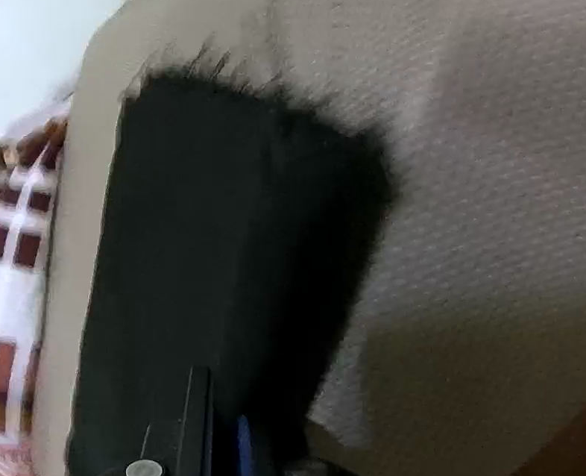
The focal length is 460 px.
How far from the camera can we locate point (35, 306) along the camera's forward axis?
1.835 feet

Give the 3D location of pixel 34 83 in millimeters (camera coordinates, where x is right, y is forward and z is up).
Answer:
(-403, 621, 255)

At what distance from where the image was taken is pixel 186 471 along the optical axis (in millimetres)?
76

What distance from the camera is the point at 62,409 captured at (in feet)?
1.376

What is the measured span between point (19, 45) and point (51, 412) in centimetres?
55.5

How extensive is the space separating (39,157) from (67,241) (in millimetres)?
176

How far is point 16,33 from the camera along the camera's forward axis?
576 mm

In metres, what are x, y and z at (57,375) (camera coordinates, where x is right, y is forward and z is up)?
(-0.268, 0.461, -0.158)

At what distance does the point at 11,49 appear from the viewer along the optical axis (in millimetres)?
581

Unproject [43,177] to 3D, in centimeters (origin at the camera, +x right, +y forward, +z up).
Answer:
(-33.5, 55.5, 8.6)

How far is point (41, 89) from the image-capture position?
63.0 cm

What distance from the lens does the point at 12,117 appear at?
2.036 feet

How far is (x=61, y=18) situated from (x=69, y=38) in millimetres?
38

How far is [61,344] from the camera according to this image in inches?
17.50

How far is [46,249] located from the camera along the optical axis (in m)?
0.562

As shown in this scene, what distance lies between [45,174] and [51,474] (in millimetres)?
416
